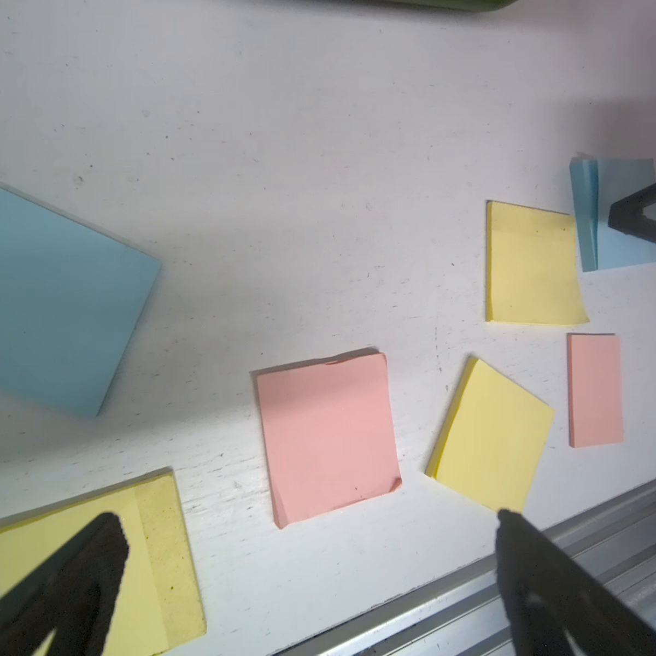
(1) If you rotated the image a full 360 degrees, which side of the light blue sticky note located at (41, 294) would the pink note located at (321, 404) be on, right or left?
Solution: Right
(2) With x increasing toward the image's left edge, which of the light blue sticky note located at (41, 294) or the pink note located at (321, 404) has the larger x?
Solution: The light blue sticky note
